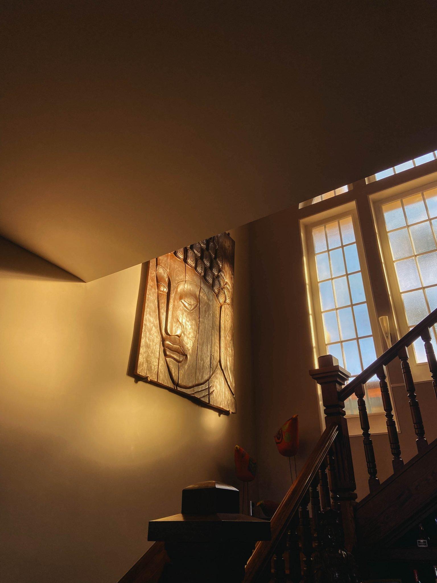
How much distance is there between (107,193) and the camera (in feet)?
6.43

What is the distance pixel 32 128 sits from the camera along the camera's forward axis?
1618mm

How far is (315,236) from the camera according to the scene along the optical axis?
5461mm

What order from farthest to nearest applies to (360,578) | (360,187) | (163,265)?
(360,187)
(163,265)
(360,578)

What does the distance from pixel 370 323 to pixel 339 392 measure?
1.99 m

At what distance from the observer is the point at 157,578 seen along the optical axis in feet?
6.26

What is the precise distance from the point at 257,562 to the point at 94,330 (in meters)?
1.83

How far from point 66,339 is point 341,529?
6.41 ft

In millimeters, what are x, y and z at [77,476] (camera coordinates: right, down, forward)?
(-879, 1158, 2500)

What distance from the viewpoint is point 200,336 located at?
4020 mm

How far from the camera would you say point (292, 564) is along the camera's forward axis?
5.99ft

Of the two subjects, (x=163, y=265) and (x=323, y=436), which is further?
(x=163, y=265)

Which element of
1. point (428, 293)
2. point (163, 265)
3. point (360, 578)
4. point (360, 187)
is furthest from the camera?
point (360, 187)

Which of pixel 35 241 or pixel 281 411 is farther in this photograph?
pixel 281 411

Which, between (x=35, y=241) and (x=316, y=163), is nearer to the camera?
(x=316, y=163)

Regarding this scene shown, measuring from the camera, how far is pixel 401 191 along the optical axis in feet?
16.2

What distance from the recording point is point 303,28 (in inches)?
52.2

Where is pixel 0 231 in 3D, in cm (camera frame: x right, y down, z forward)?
(-126, -34, 230)

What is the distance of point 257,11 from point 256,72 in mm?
200

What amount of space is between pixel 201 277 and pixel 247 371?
56.5 inches

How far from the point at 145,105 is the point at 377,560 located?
8.66 ft

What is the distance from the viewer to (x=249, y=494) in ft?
13.8

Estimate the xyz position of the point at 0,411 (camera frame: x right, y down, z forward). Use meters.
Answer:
(-1.18, 0.65, 2.17)
